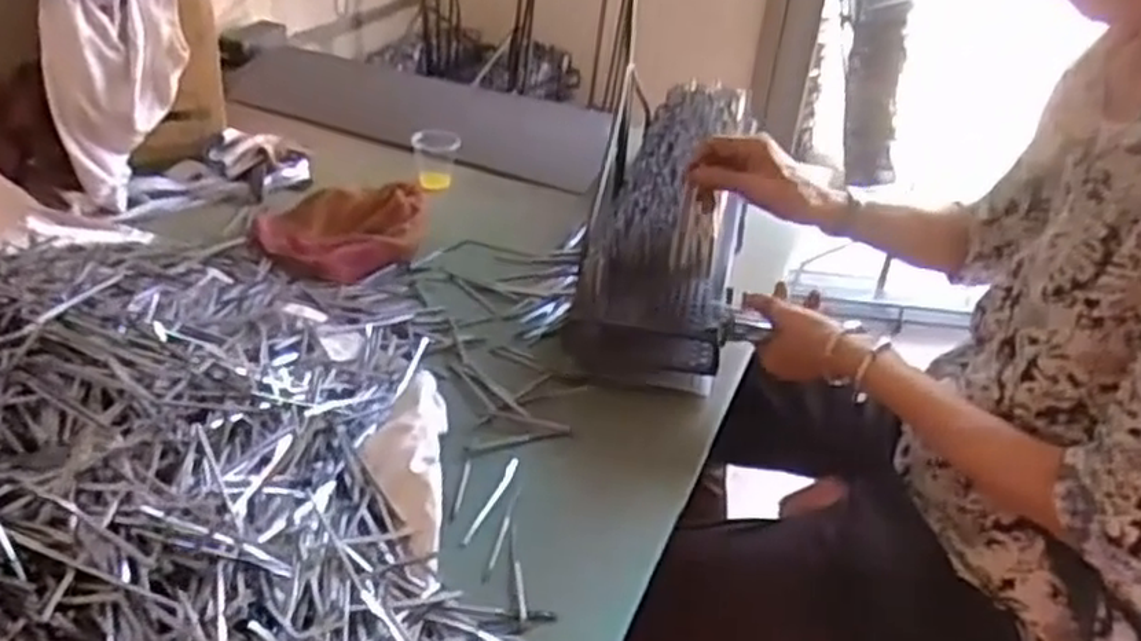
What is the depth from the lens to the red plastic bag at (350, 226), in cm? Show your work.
Opposite edges: (253, 237), (425, 221)
Physical size across the line of sight ≈ 20.3 cm
Apparent size = √((425 − 253)² + (237 − 221)²) = 173 px
Focal length ≈ 930 px
Depth = focal length × physical size ÷ apparent size = 930 × 20.3 ÷ 173 = 109.1 cm
